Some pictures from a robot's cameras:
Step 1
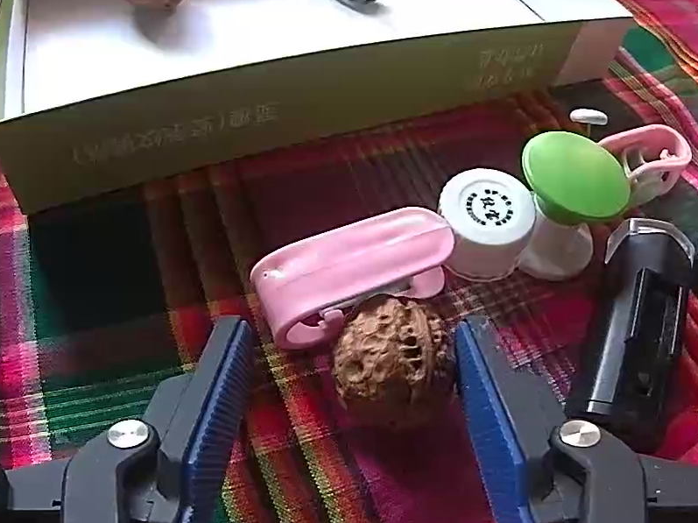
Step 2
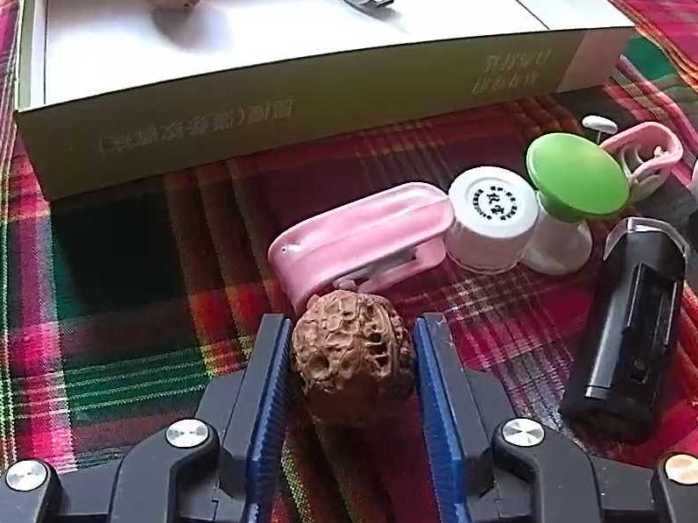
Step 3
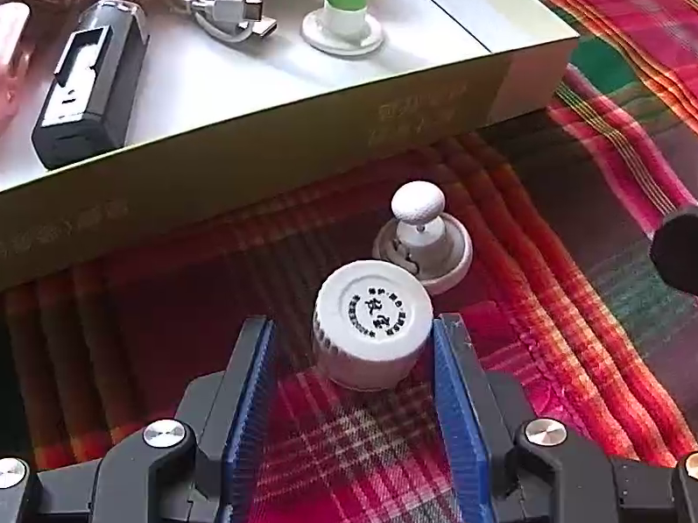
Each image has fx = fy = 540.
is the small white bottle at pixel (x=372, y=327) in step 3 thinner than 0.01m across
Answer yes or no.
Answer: No.
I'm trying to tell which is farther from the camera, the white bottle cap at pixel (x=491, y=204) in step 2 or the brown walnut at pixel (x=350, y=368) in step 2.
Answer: The white bottle cap is the more distant one.
